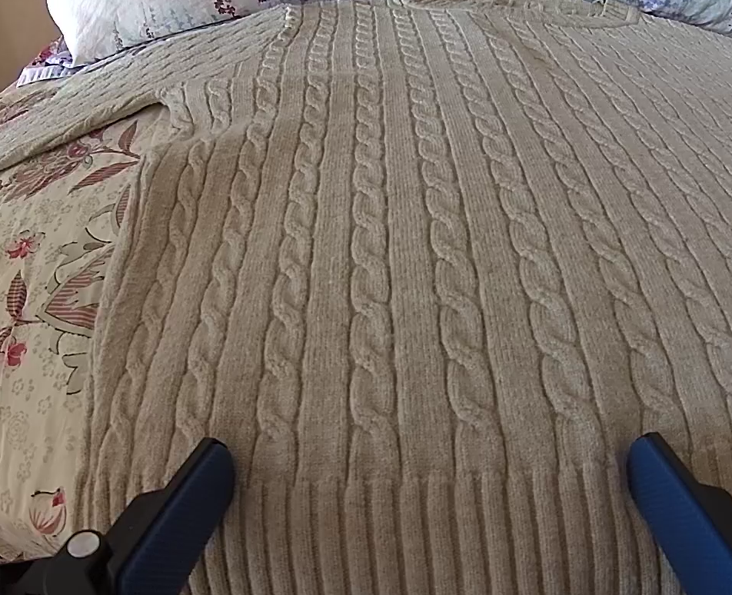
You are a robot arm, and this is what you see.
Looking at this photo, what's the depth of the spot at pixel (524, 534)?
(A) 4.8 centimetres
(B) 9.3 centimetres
(B)
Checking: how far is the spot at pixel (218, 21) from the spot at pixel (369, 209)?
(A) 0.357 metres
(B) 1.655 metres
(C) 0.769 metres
(A)
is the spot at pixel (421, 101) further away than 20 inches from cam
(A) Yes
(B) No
(B)
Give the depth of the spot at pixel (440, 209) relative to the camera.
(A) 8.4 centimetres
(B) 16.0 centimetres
(B)
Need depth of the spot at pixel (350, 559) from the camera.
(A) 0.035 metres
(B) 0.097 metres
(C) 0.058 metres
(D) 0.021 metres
(B)
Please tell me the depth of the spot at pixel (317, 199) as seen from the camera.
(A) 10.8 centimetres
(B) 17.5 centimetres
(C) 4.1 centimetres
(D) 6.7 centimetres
(B)
